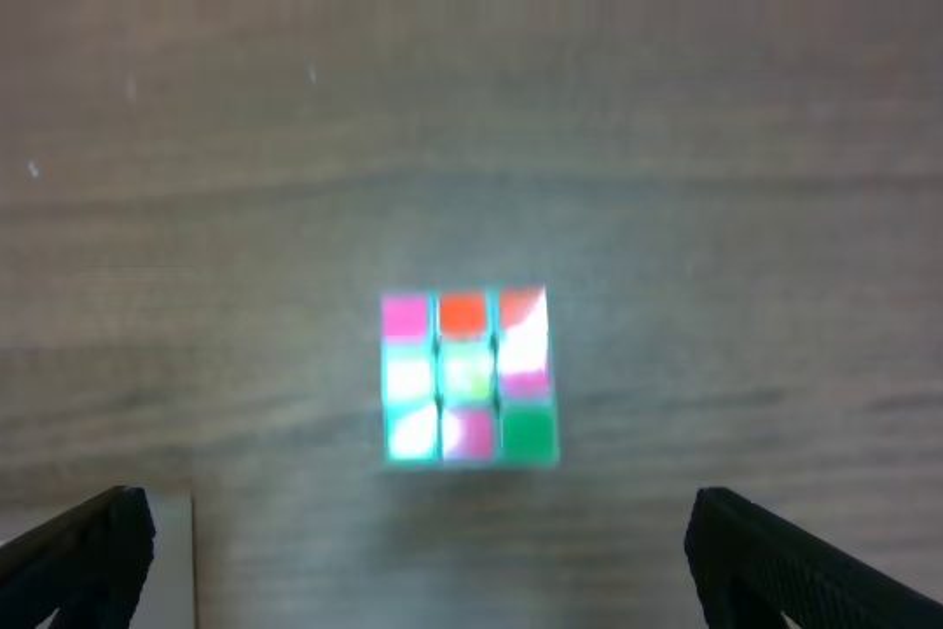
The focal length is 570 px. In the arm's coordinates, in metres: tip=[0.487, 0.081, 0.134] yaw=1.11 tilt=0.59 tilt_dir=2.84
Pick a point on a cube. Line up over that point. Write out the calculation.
Cube: pixel (468, 380)
Going straight down, the gripper lands at: (440, 463)
Gap right in the picture: about 0.009 m
Gap up in the picture: about 0.026 m
Picture right, in the arm's axes = (cos(yaw), sin(yaw)) = (cos(1.11), sin(1.11)) = (0.445, 0.896)
Picture up, in the arm's axes = (-sin(yaw), cos(yaw)) = (-0.896, 0.445)
Move = gap right * picture right + gap up * picture up = 0.009 * (0.445, 0.896) + 0.026 * (-0.896, 0.445) = (-0.019, 0.020) m
Target = tip + move = (0.487, 0.081) + (-0.019, 0.020) = (0.468, 0.101) m
Length of the move = sqrt((-0.019)^2 + 0.020^2) = 0.028 m
Lined up already (within 0.02 m)? 0.028 >= 0.02, so no
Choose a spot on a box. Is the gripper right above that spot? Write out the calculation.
Box: pixel (173, 568)
Going straight down, the gripper lands at: (440, 463)
Gap right in the picture: about -0.115 m
Gap up in the picture: about -0.052 m
Picture right, in the arm's axes = (cos(yaw), sin(yaw)) = (cos(1.11), sin(1.11)) = (0.445, 0.896)
Picture up, in the arm's axes = (-sin(yaw), cos(yaw)) = (-0.896, 0.445)
Move = gap right * picture right + gap up * picture up = -0.115 * (0.445, 0.896) + (-0.052) * (-0.896, 0.445) = (-0.005, -0.126) m
Target = tip + move = (0.487, 0.081) + (-0.005, -0.126) = (0.482, -0.045) m
Length of the move = sqrt((-0.005)^2 + (-0.126)^2) = 0.126 m
Lined up (within 0.02 m)? 0.126 >= 0.02, so no
